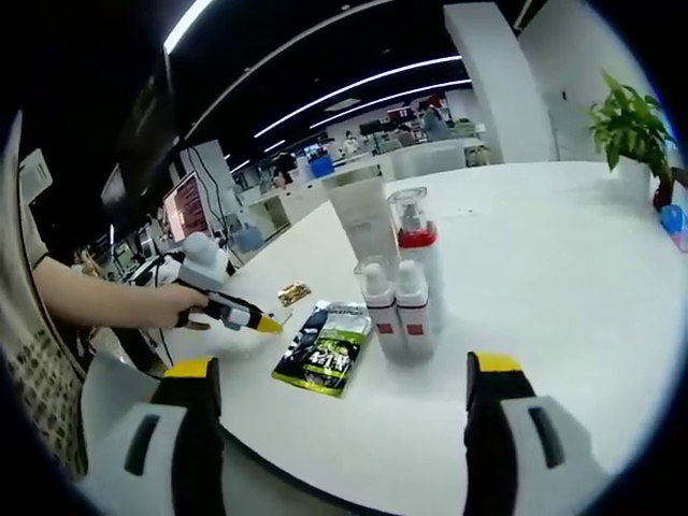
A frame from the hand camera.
- Kindly provide the distance between the surface at 276,435 and the surface at 266,301.
[A] 31.3 centimetres
[B] 16.9 centimetres
- [A]
- Guess how far the surface at 276,435 is from the lens.
[A] 39.5 centimetres
[B] 18.4 centimetres
- [B]
- Depth estimate for the surface at 239,83, please.
[A] 229.9 centimetres
[B] 434.1 centimetres
- [A]
- Is the surface at 266,301 nearer the camera than the surface at 342,131 is?
[A] No
[B] Yes
- [B]
- is the surface at 443,110 further away than 190 centimetres from cam
[A] No
[B] Yes
- [B]
- Which sits further from the lens, the surface at 471,300 or the surface at 260,360?
[A] the surface at 471,300
[B] the surface at 260,360
- [B]
